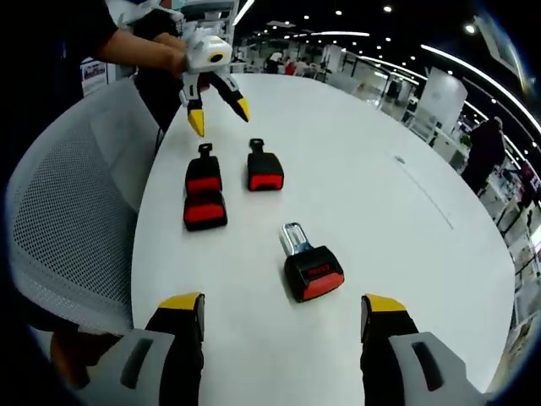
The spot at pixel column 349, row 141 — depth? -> 43.4 cm
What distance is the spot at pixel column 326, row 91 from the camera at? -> 96.1 cm
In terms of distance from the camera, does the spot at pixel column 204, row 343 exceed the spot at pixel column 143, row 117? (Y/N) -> N
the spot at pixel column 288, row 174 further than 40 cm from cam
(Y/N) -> N
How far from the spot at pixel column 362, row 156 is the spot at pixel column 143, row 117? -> 54.3 cm
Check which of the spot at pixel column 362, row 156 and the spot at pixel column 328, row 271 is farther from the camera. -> the spot at pixel column 362, row 156
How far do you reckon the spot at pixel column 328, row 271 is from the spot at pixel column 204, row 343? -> 14.1 cm
